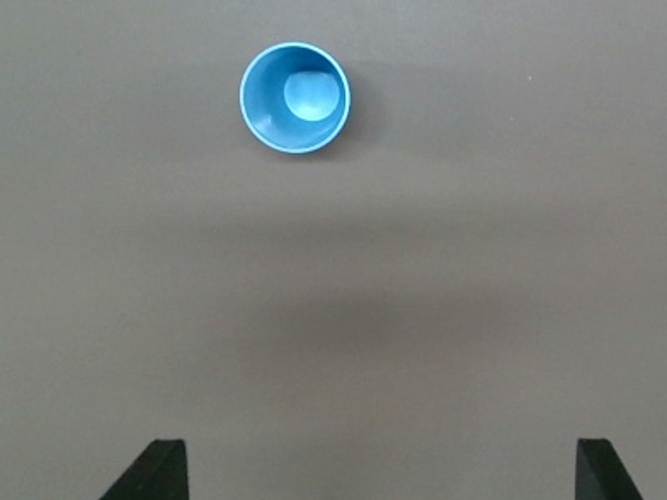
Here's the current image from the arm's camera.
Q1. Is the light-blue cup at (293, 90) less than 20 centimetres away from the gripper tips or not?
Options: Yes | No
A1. No

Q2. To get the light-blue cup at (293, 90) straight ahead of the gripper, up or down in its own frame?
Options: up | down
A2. up

